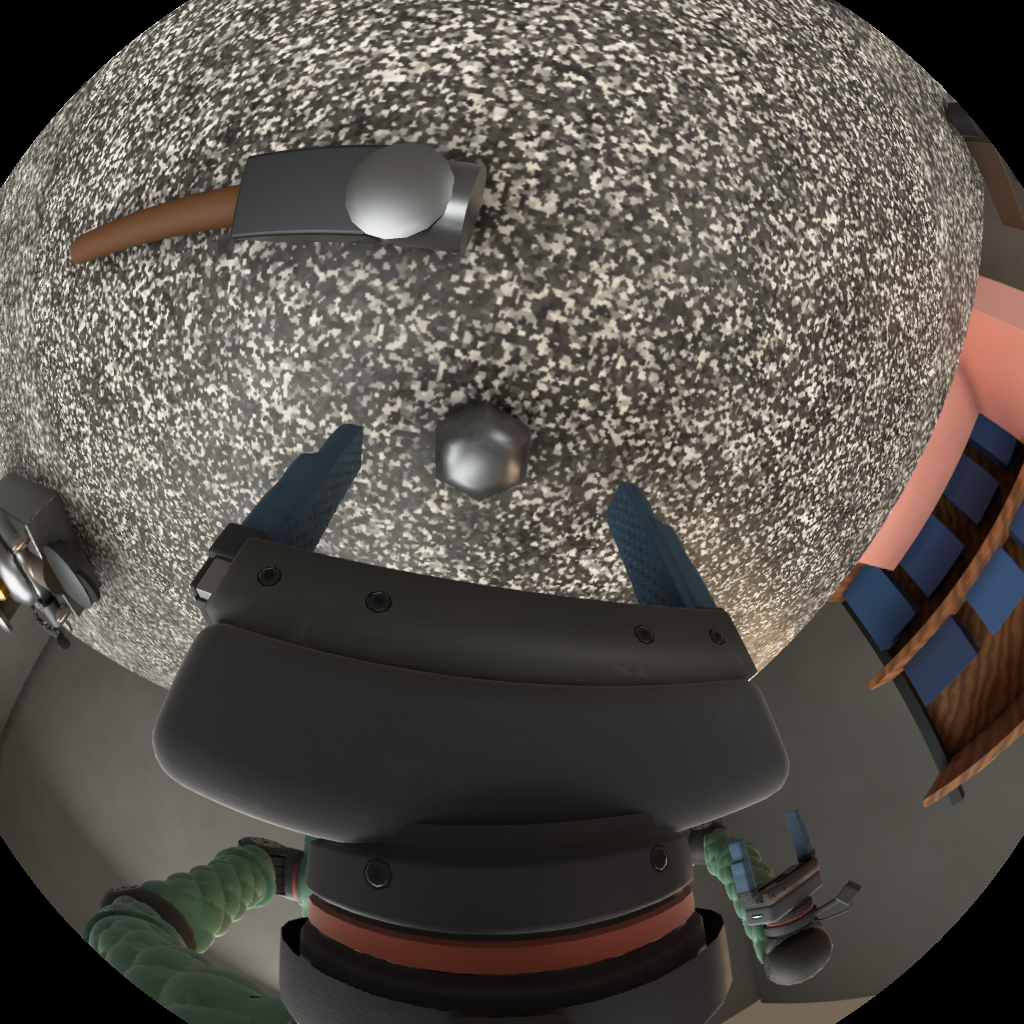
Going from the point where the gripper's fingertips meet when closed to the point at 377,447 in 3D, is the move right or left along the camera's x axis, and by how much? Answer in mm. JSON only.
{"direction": "left", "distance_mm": 58}

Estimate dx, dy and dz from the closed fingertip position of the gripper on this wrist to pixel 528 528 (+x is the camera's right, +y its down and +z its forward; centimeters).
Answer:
(1.8, 2.6, 5.3)

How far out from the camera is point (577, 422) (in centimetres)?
17.0

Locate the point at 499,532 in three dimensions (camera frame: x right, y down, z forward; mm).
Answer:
(-7, 12, 205)

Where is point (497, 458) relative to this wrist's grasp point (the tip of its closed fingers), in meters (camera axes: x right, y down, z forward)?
(0.002, -0.007, 0.007)

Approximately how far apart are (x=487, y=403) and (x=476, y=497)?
44mm

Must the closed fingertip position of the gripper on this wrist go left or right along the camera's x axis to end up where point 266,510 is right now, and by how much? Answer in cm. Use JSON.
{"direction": "left", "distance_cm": 5.7}

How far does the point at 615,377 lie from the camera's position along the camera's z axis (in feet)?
0.518

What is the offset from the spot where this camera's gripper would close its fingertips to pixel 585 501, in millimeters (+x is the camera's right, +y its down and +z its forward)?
(48, 11, 45)

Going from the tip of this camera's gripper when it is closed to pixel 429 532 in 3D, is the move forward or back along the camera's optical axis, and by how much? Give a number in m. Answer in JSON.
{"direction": "forward", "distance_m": 0.050}

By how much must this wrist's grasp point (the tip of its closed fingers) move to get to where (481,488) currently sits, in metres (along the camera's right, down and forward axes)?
(-0.006, 0.006, 0.016)

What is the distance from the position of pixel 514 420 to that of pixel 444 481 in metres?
0.043

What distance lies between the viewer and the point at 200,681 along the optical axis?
0.111ft

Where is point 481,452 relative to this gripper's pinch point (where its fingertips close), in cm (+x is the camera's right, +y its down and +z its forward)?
(-0.5, -0.9, 0.5)

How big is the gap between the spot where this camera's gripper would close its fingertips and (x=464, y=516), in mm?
52

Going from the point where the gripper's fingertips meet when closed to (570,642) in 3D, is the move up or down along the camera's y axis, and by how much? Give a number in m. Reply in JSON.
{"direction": "down", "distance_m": 0.040}

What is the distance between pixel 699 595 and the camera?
10.1 centimetres

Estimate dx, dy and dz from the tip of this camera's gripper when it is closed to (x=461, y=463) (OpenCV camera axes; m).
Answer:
(-0.014, -0.005, 0.007)

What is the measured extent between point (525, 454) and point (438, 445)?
3.9 cm

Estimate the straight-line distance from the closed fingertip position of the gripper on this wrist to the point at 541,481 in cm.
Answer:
4.3
